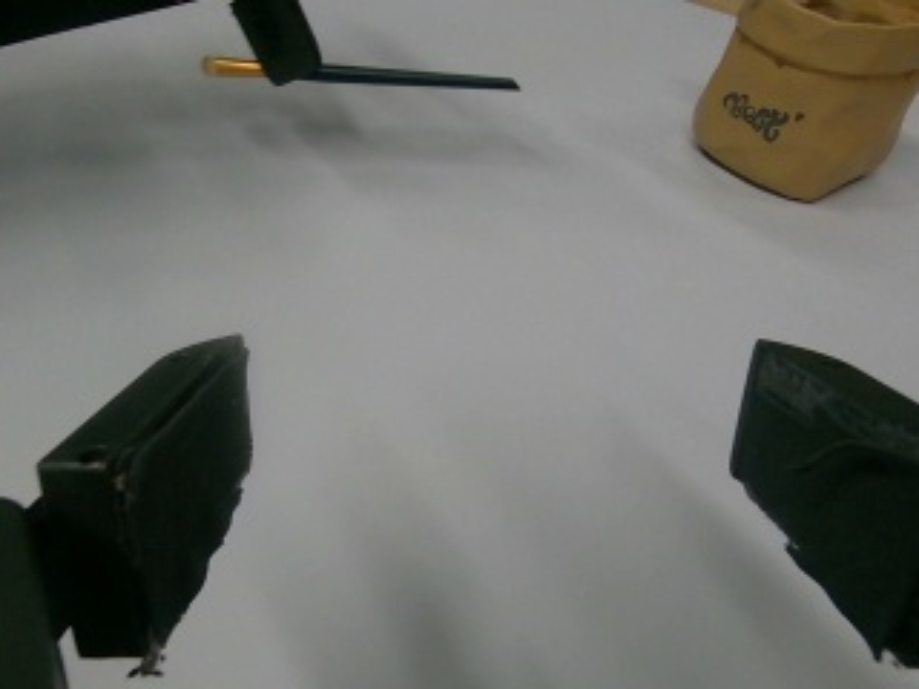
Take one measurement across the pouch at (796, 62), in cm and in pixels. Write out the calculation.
True span ≈ 7.7 cm
Edges: (733, 33), (905, 113)
Span in the image = √((905 − 733)² + (113 − 33)²) = 190 px
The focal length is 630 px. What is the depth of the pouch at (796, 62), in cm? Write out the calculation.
Depth = focal length × true span ÷ span in the image = 630 × 7.7 ÷ 190 = 25.5 cm
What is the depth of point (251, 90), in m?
0.397
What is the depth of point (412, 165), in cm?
32.2
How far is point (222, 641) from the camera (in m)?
0.164
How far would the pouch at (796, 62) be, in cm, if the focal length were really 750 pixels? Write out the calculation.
Depth = focal length × true span ÷ span in the image = 750 × 7.7 ÷ 190 = 30.4 cm
